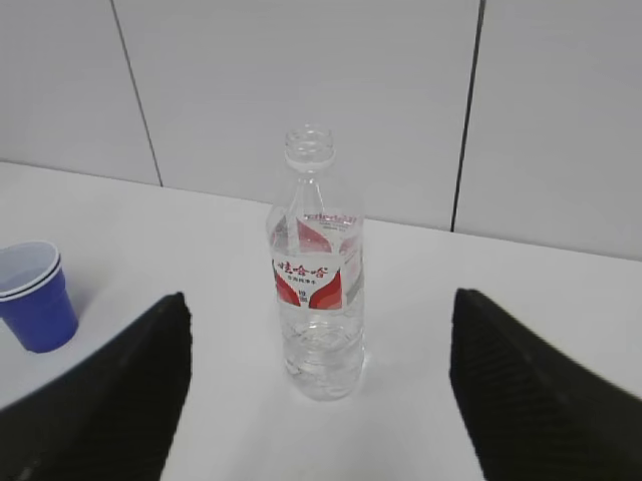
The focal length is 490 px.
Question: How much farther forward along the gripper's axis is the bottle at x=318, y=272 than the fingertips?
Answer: 17.4 cm ahead.

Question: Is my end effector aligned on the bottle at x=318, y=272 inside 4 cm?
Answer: No

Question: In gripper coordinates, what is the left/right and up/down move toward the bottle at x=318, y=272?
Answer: Move 0.3 cm right and 8.6 cm down.

